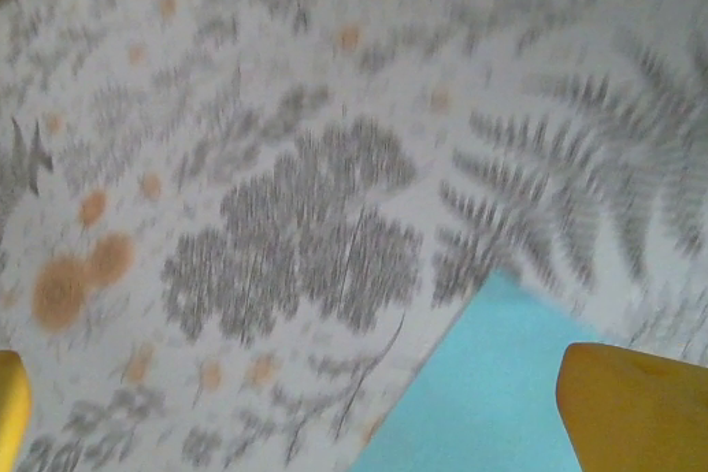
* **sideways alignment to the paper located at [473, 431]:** 3.0in right
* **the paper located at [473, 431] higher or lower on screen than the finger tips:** lower
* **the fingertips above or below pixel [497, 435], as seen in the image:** above
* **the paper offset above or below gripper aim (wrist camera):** 4.6in down
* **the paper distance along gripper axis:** 3.2in
